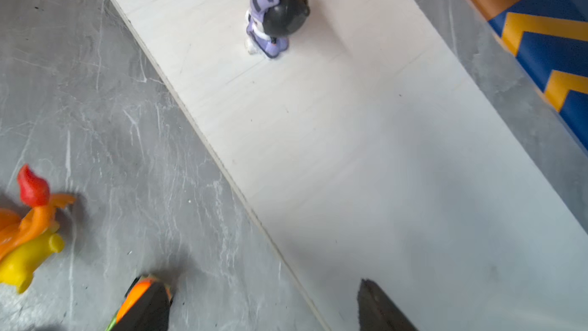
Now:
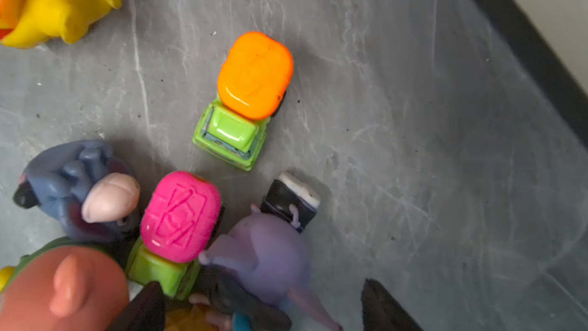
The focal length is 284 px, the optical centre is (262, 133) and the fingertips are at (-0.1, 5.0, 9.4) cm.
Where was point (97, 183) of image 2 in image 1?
out of view
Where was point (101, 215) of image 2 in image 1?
out of view
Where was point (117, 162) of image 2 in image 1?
out of view
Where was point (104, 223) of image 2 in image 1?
out of view
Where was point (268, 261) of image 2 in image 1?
out of view
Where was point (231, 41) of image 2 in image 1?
[141, 259]
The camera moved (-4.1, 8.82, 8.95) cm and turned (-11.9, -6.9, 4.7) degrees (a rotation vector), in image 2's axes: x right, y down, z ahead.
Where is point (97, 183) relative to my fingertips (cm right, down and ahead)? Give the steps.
Same point in image 1: out of view, so can't triangulate
Depth by eye: about 10.8 cm
Right of the camera = (x - centre x) * depth / focal length = (97 - 262) * 10.8 / 284 = -6.3 cm
Down from the camera = (y - centre y) * depth / focal length = (183 - 133) * 10.8 / 284 = 1.9 cm
From the fingertips = (right, down, depth) - fingertips = (-6.3, 1.9, 10.8) - (-0.1, 5.0, 9.4) = (-6.2, -3.1, 1.4) cm
If I closed now, would that point be between the fingertips? no
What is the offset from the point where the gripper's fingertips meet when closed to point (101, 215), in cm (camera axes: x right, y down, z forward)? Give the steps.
Same point in image 1: out of view, so can't triangulate
Depth by eye: about 10.6 cm
Right of the camera: about -6.0 cm
Down from the camera: about 2.8 cm
From the fingertips = (right, down, depth) - fingertips = (-6.0, 2.8, 10.6) - (-0.1, 5.0, 9.4) = (-5.9, -2.2, 1.2) cm
If I closed now, would that point be between the fingertips? no
